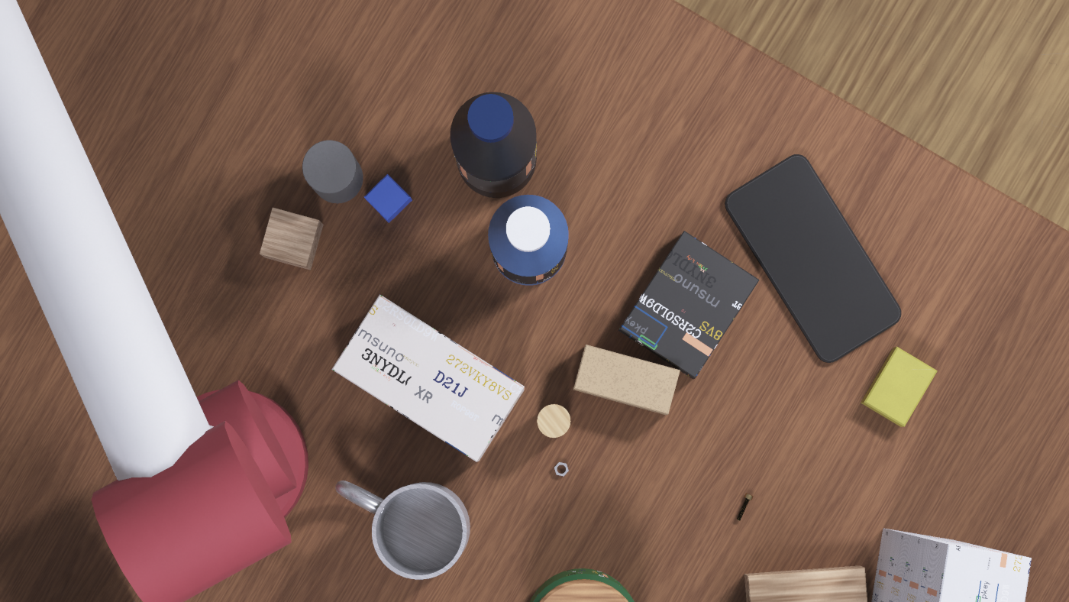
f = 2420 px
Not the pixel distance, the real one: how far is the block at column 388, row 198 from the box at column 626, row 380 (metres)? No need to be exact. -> 0.2 m
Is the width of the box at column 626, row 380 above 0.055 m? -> no
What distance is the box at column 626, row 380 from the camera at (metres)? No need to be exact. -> 1.8 m
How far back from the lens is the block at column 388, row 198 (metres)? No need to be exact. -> 1.8 m
